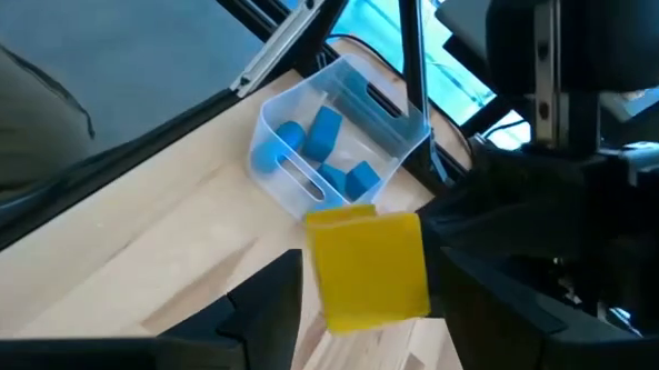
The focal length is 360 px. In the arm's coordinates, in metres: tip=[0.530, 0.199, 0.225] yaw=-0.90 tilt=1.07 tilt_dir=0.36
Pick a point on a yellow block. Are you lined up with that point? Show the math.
Yellow block: pixel (363, 243)
Going straight down, the gripper lands at: (375, 262)
Offset right in the picture ≈ -0.010 m
Offset up in the picture ≈ -0.001 m
Picture right, in the arm's axes = (cos(yaw), sin(yaw)) = (cos(-0.90), sin(-0.90)) = (0.622, -0.783)
Picture up, in the arm's axes = (-sin(yaw), cos(yaw)) = (0.783, 0.622)
Move = offset right × picture right + offset up × picture up = -0.010 × (0.622, -0.783) + (-0.001) × (0.783, 0.622) = (-0.007, 0.007) m
Goal = tip + move = (0.530, 0.199) + (-0.007, 0.007) = (0.523, 0.206) m
Length of the move = √((-0.007)² + 0.007²) = 0.010 m
Lined up (within 0.02 m)? 0.010 < 0.02, so yes
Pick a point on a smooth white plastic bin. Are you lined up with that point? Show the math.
Smooth white plastic bin: pixel (383, 131)
Going straight down, the gripper lands at: (375, 262)
Offset right in the picture ≈ 0.159 m
Offset up in the picture ≈ 0.313 m
Picture right, in the arm's axes = (cos(yaw), sin(yaw)) = (cos(-0.90), sin(-0.90)) = (0.622, -0.783)
Picture up, in the arm's axes = (-sin(yaw), cos(yaw)) = (0.783, 0.622)
Move = offset right × picture right + offset up × picture up = 0.159 × (0.622, -0.783) + 0.313 × (0.783, 0.622) = (0.344, 0.070) m
Goal = tip + move = (0.530, 0.199) + (0.344, 0.070) = (0.874, 0.269) m
Length of the move = √(0.344² + 0.070²) = 0.351 m
Lined up (within 0.02 m)? 0.351 ≥ 0.02, so no
